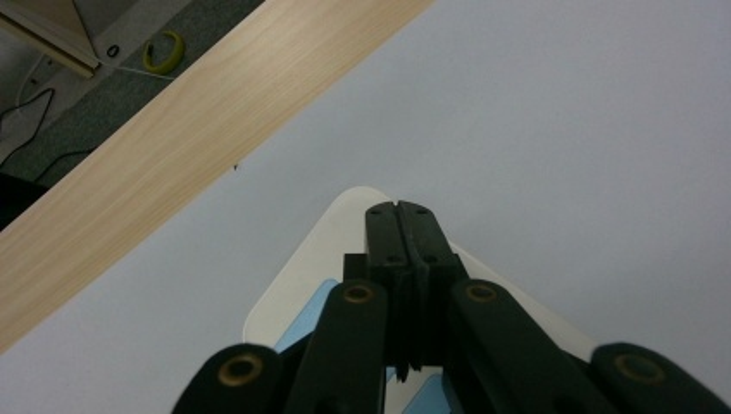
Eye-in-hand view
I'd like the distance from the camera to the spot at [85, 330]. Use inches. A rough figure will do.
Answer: ~7 in
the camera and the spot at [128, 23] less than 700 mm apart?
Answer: no
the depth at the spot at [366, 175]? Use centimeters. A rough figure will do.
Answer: ~16 cm
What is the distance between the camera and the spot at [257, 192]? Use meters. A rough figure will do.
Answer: ~0.17 m
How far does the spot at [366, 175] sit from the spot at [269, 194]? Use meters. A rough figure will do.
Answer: ~0.05 m
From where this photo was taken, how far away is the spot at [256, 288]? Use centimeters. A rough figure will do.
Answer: ~16 cm
